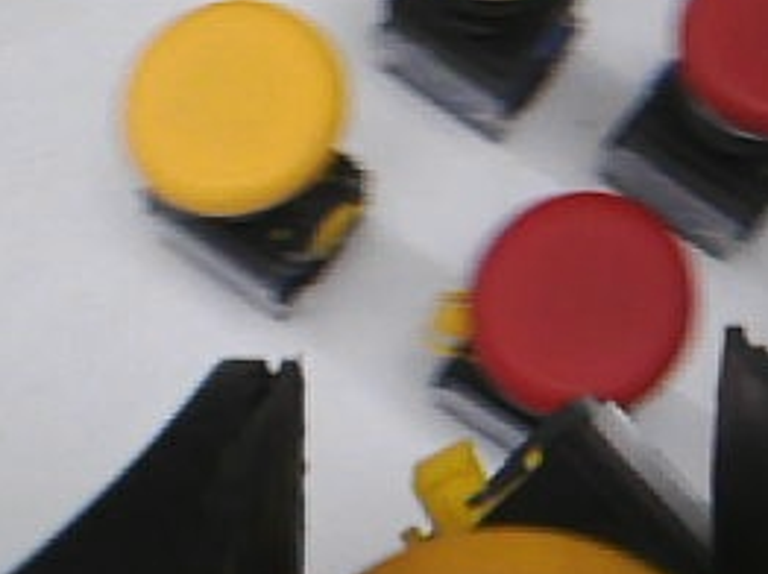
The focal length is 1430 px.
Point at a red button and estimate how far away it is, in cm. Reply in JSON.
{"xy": [584, 279], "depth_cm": 23.1}
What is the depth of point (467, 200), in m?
0.31
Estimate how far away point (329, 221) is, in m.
0.27
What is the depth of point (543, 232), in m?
0.23
